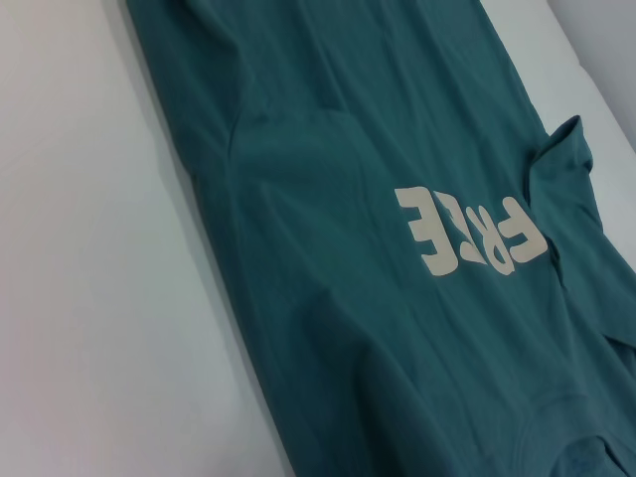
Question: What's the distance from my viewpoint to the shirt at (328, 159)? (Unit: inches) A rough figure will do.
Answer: 12 inches.

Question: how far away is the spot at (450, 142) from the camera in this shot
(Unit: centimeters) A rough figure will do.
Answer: 43 centimeters.

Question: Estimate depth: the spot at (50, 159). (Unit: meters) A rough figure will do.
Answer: 0.20 meters.

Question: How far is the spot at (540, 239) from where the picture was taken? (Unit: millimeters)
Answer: 437 millimeters.

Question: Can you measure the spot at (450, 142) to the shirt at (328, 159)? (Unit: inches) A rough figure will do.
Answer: 6 inches.

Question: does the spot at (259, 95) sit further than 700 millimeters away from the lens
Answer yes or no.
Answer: No.

